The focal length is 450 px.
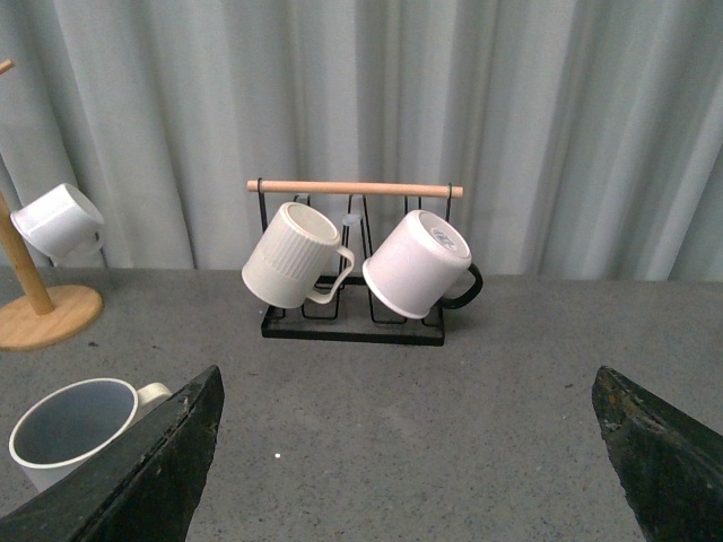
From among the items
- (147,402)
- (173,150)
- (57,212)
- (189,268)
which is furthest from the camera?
(189,268)

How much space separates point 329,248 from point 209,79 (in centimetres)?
27.4

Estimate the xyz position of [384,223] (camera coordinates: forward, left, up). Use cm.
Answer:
(59.9, -3.0, 7.1)

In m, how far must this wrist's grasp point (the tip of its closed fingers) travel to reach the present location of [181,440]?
0.046

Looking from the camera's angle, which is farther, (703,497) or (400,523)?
(400,523)

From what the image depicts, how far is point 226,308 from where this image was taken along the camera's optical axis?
611mm

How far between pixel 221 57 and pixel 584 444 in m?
0.576

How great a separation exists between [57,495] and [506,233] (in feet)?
2.202

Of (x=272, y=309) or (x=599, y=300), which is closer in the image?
(x=272, y=309)

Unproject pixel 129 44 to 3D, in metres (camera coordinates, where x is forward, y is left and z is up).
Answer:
(0.531, 0.278, 0.276)

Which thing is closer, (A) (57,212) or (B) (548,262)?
(A) (57,212)

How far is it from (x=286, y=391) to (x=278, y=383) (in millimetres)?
15

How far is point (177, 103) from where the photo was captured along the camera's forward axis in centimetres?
58.6

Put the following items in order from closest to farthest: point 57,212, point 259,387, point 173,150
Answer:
point 259,387
point 57,212
point 173,150

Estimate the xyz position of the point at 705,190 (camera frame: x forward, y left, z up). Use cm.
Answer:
(62.2, -47.9, 12.0)

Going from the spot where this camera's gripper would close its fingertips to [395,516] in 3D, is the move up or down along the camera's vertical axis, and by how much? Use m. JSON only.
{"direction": "down", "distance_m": 0.171}

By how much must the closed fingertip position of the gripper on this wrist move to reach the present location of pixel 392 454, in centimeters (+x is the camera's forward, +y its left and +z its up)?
(30.9, -2.0, -14.0)

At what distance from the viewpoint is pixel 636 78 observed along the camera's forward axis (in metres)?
0.548

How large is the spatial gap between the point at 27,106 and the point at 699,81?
84.9 cm

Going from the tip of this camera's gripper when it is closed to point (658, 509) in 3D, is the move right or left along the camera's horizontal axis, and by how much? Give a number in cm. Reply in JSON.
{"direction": "right", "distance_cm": 4.5}

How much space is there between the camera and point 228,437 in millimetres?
425

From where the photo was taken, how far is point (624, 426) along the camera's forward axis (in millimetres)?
88

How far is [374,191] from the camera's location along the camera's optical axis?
51.6cm

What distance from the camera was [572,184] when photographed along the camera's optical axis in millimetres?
657

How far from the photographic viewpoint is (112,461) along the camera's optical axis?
6.8 centimetres

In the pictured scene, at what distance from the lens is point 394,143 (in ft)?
2.094

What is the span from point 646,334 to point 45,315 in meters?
0.773
